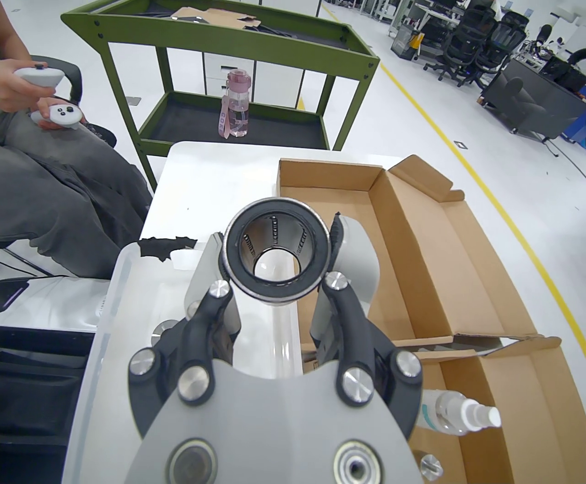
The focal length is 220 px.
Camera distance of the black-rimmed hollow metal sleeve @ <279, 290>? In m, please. 0.100m
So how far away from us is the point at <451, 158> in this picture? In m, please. 1.801m
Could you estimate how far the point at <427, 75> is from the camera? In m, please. 3.069m
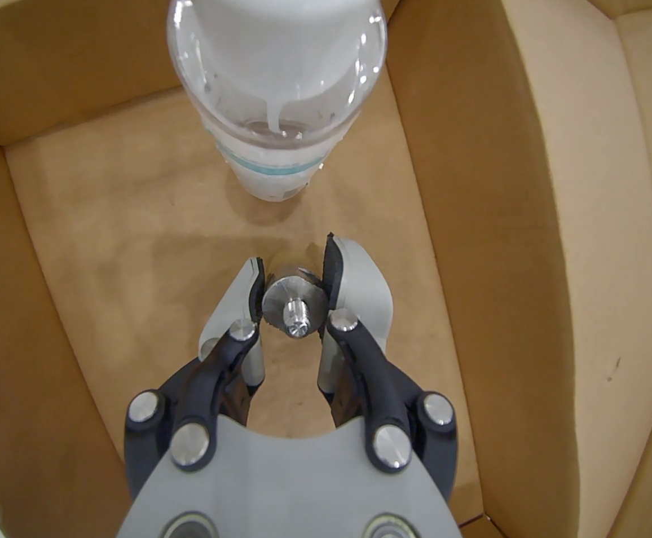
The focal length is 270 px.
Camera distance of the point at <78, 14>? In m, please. 0.069m
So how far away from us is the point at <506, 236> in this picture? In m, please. 0.112m
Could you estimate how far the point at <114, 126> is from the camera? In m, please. 0.119m
